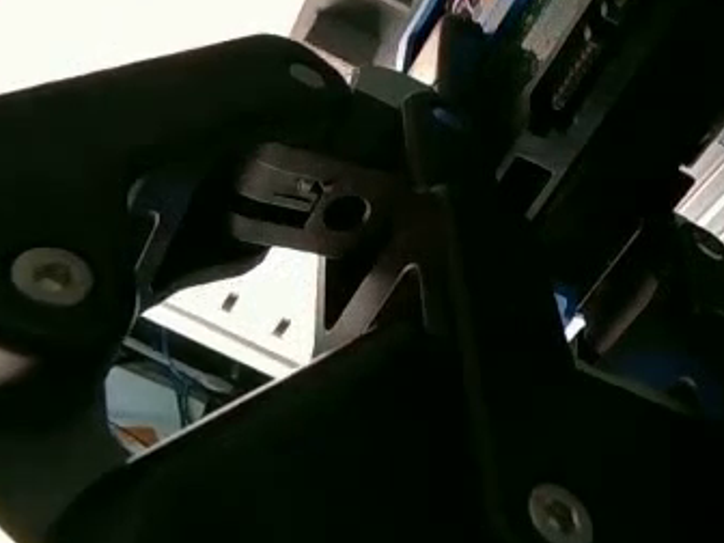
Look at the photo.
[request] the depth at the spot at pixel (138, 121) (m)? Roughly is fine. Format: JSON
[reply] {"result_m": 0.09}
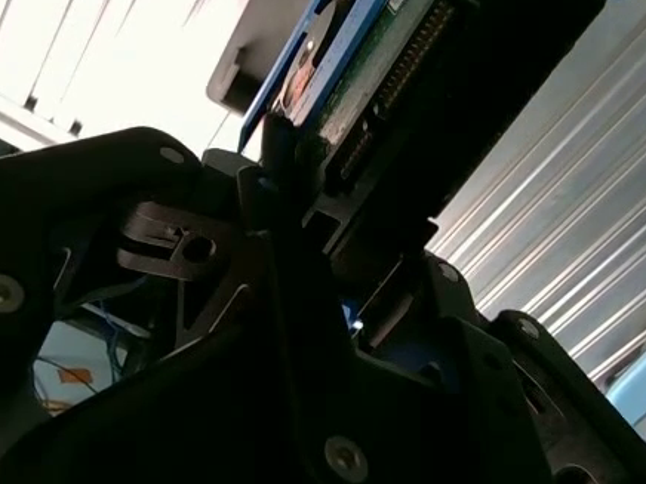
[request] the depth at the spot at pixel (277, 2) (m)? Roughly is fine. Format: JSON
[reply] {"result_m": 0.41}
